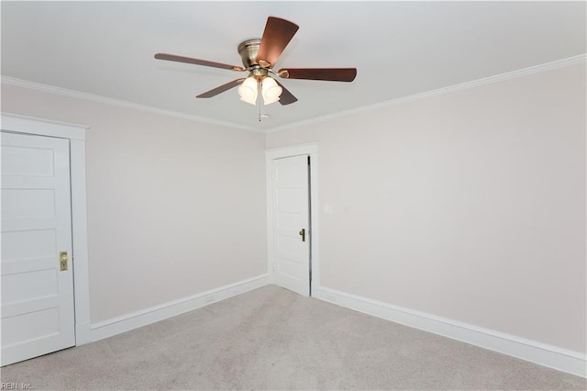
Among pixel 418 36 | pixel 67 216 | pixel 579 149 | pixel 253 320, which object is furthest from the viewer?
pixel 253 320

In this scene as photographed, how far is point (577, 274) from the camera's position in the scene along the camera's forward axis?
7.38 feet

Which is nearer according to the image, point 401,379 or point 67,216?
point 401,379

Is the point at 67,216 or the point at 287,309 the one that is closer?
the point at 67,216

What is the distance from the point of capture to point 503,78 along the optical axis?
2.49 m

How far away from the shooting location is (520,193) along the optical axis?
2455 millimetres

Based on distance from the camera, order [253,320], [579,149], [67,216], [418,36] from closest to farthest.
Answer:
[418,36]
[579,149]
[67,216]
[253,320]

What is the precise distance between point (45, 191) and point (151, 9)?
2.13 meters

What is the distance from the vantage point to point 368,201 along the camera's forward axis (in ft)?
11.2

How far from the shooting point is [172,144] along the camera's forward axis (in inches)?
137

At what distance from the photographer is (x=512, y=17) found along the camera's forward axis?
5.51 ft

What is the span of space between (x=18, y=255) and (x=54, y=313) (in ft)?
2.10

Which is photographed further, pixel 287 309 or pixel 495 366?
pixel 287 309

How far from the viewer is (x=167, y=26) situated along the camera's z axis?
1.71 metres

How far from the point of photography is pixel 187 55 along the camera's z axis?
2094 millimetres

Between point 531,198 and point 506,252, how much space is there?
52 centimetres

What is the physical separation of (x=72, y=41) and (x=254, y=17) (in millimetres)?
1262

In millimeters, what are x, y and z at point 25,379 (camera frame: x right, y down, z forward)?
(-2173, 1489, 2281)

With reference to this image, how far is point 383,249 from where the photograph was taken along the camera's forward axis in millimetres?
3305

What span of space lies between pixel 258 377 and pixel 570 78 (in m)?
3.46

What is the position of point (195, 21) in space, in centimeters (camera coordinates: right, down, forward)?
(-58, -103, 167)

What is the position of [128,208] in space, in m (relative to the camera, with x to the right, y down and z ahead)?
(-1.84, 0.15, 3.14)

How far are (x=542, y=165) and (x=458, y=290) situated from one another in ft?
4.42
